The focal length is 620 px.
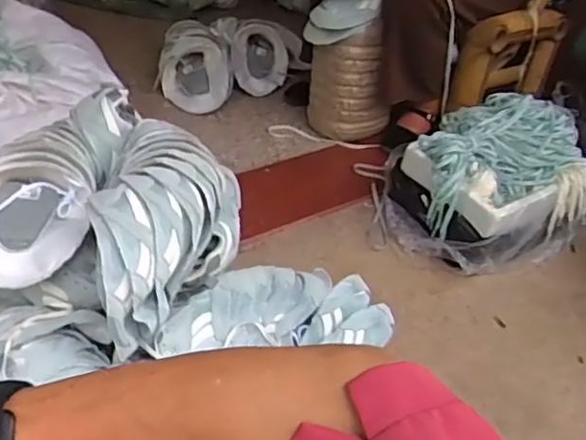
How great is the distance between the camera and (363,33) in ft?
4.56

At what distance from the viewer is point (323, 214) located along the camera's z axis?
4.352 ft

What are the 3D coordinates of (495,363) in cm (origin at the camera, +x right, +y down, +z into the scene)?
(34.7, 24.6, 106.8)

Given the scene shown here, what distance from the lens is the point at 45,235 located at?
0.81 meters

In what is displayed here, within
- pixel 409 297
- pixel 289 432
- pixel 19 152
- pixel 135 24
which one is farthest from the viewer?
pixel 135 24

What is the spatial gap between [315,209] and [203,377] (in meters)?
1.05

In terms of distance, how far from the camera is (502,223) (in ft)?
3.88

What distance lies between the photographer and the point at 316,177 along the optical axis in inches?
55.76

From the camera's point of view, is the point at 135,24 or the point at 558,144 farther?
the point at 135,24

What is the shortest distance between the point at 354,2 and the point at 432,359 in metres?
0.76

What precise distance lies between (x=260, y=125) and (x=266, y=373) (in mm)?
1339

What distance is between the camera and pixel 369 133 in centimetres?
151.6

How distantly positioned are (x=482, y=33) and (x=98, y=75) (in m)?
0.86

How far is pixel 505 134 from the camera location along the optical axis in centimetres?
128.0

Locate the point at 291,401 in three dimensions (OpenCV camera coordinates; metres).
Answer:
(-0.001, 0.081, 0.278)

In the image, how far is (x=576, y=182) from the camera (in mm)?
1273

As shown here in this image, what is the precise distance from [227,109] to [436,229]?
2.231 feet

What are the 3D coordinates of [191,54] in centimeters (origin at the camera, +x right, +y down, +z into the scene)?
(-27.2, -44.5, 166.2)

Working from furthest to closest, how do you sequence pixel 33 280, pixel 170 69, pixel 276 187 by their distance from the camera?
pixel 170 69 → pixel 276 187 → pixel 33 280

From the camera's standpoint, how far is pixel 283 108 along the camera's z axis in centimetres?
164.1

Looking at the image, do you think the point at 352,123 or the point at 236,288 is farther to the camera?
the point at 352,123

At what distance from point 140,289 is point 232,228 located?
248 mm

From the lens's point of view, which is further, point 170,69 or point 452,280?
point 170,69
